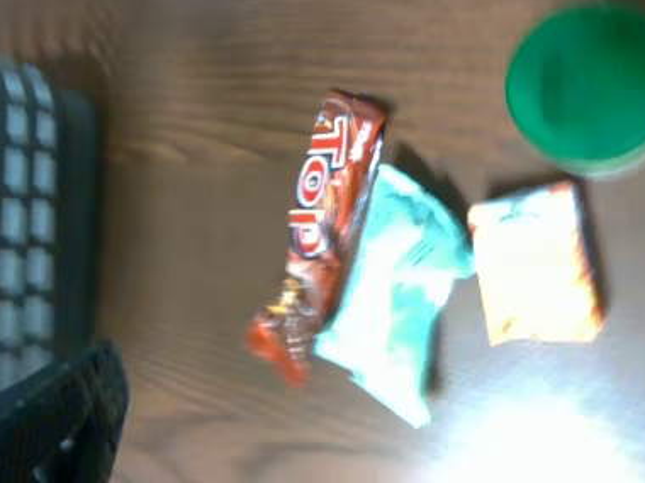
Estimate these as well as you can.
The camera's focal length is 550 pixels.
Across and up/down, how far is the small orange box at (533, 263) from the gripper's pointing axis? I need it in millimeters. right: 71 mm and down: 83 mm
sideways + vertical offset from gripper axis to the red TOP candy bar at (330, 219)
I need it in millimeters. left: 38 mm and down: 95 mm
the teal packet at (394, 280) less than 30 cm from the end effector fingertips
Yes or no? yes
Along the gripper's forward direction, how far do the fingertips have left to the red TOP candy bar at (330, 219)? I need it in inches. approximately 8.9 in
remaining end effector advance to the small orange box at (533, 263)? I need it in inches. approximately 6.3 in
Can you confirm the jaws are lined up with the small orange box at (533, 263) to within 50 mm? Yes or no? no
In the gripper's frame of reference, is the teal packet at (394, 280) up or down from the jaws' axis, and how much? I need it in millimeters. down: 99 mm
